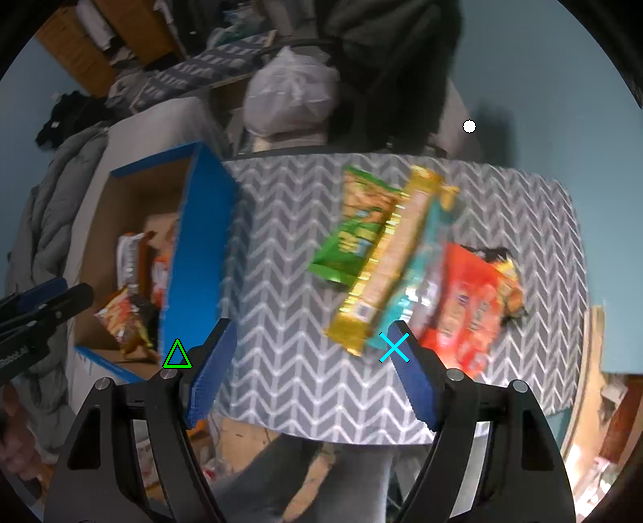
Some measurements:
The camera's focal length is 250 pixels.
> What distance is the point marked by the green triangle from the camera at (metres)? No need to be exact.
approximately 0.22 meters
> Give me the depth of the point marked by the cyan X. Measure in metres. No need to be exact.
approximately 0.10 meters
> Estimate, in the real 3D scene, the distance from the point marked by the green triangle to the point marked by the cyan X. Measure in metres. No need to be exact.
approximately 0.22 meters
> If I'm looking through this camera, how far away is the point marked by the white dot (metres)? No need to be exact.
approximately 0.63 meters
